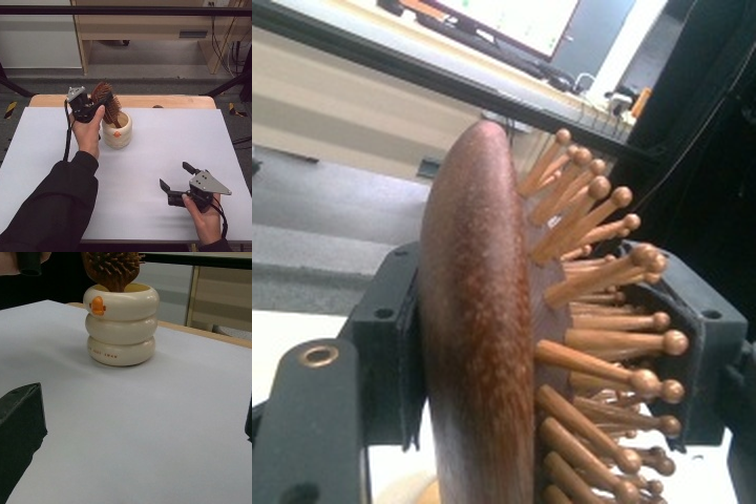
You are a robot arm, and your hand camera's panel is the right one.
- If you stretched a string from the hairbrush at (498, 345) straight to the spot at pixel (720, 61), how long would it be?
- 137.2cm
- Which is closer to where the photo was taken from, the spot at pixel (631, 282) or the hairbrush at (498, 345)?
- The hairbrush at (498, 345)
- Tell me the distance from the viewpoint to the spot at pixel (259, 47).
- 102.1cm
- camera to the spot at pixel (343, 307) distance pls
- 128.1cm
- When you look at this photo, can you tell me which of the two, the spot at pixel (720, 61) or the spot at pixel (735, 370), is positioned farther away from the camera that took it?
- The spot at pixel (720, 61)
- distance camera the spot at pixel (511, 330)
- 6.8cm
